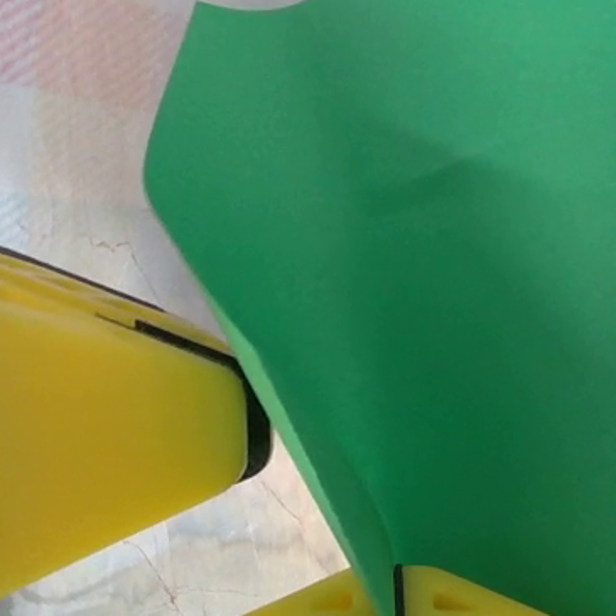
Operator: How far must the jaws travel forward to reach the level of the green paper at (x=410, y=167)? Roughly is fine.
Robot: Approx. 0.03 metres.
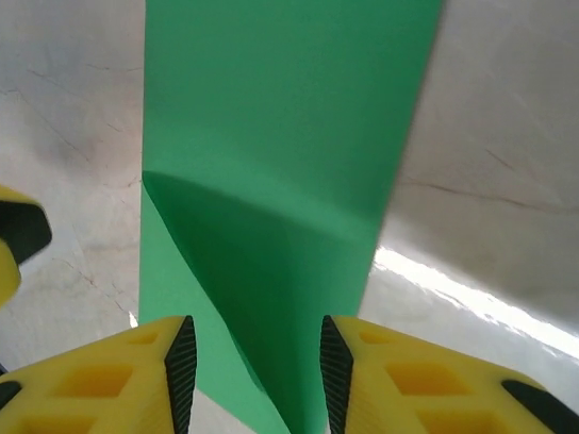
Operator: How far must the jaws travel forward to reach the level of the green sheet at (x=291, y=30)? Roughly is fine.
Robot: Approx. 0.05 metres.
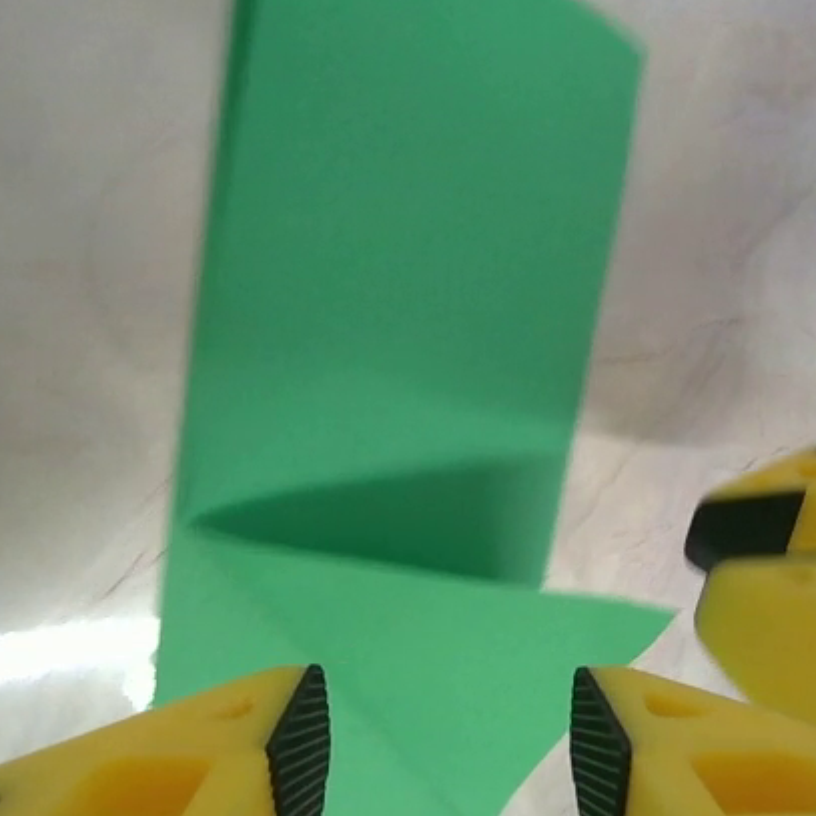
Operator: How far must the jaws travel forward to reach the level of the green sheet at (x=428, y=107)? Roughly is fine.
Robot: Approx. 0.08 metres.
